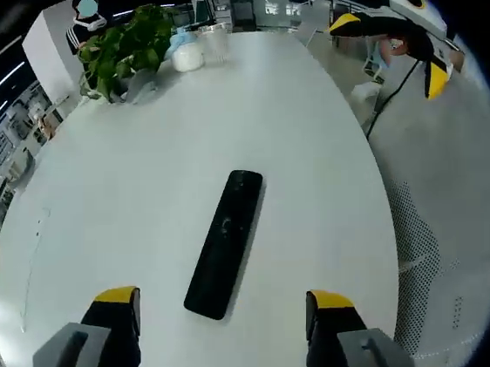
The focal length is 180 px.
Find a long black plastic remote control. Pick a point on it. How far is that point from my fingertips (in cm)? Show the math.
Where the fingertips would meet: pixel (221, 272), depth ≈ 12.4 cm
Long black plastic remote control: pixel (210, 289), depth ≈ 14.2 cm
Forward = object depth - fingertip depth = 14.2 - 12.4 = 1.8 cm
Right of the fingertips ≈ -1.0 cm
Down from the fingertips ≈ 2.4 cm
Total distance = √(forward² + right² + down²) = √(1.8² + (-1.0)² + 2.4²) = 3.2 cm
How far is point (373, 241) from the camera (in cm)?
14.4
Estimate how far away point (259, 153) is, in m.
0.23
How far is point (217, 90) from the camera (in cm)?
34.1
